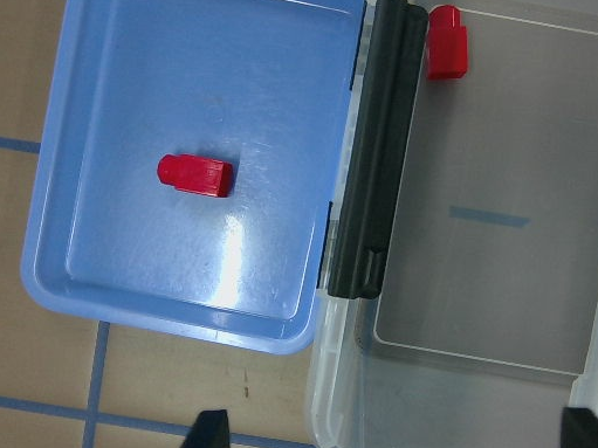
What's the remaining forward stroke to the blue tray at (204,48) (inches)? Tell me briefly.
About 13.6 inches.
How much should the claw move across and up or down to aim at the blue tray (inches)? Answer in a sentence.
Jog 5.9 inches left and 6.9 inches up.
